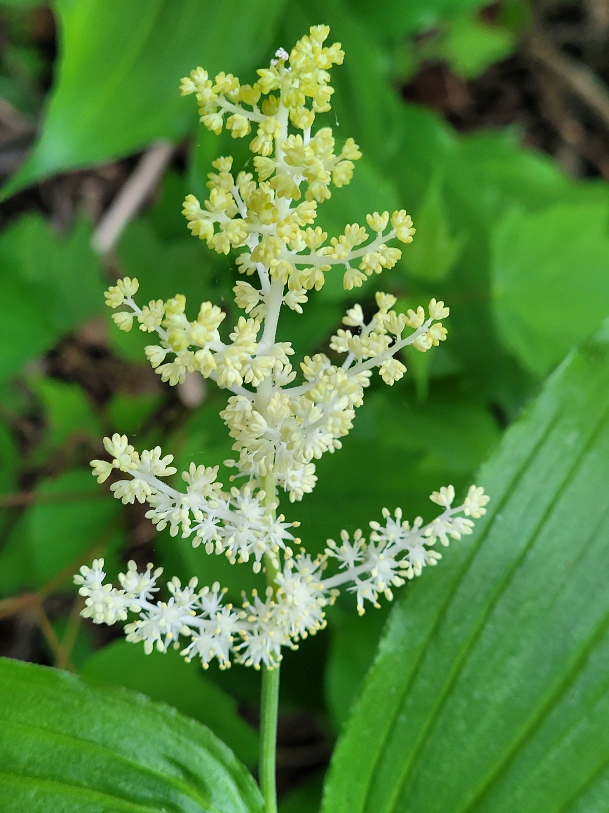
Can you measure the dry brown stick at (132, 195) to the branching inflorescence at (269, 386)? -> They're about 18.6cm apart.
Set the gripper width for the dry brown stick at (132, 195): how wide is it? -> About 0.8cm, judging by the image.
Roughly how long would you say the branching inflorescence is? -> That's around 9.1cm.
